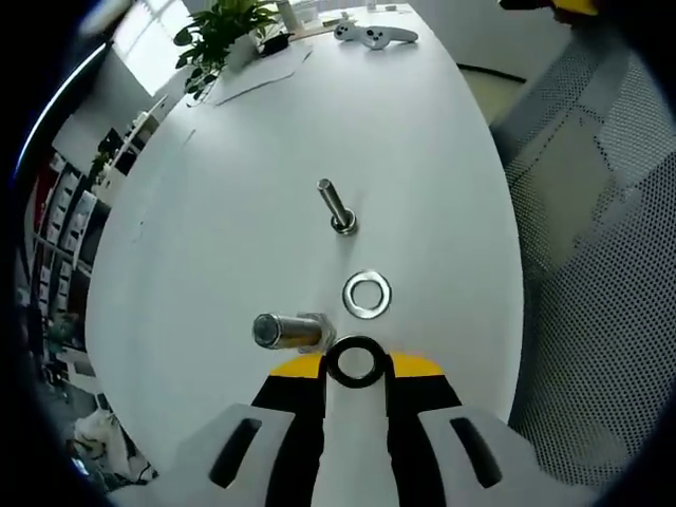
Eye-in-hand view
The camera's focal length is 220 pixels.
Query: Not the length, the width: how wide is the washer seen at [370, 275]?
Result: 0.04 metres
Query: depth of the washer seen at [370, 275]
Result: 0.17 metres
